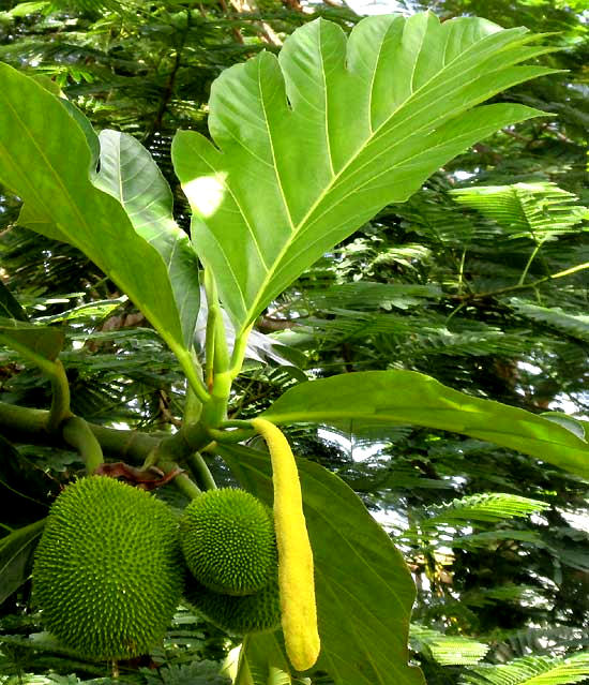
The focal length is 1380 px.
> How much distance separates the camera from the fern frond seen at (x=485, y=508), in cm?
I'd estimate 178.2 cm.
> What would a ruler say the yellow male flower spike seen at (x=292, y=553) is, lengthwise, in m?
I'd guess 0.182 m.
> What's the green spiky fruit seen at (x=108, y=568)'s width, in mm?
I'd say 118 mm.
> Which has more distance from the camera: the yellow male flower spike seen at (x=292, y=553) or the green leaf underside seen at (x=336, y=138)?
That's the green leaf underside.
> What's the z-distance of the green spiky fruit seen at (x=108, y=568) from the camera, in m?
Its depth is about 1.107 m.
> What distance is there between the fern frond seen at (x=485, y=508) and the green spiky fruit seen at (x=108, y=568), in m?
Just about 0.783 m.
